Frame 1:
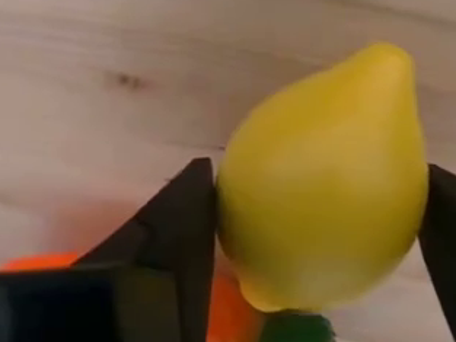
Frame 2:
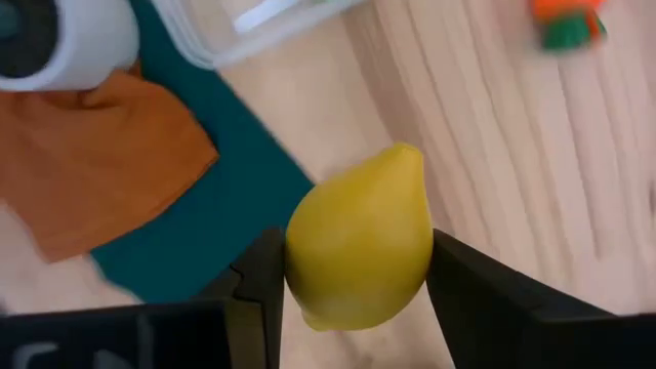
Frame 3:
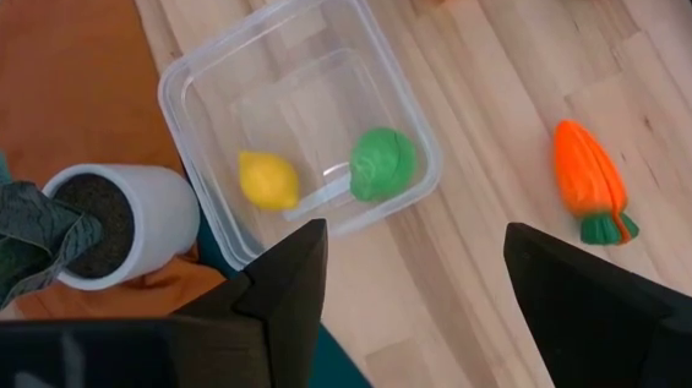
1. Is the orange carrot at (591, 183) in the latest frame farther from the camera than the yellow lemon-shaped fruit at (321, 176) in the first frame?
yes
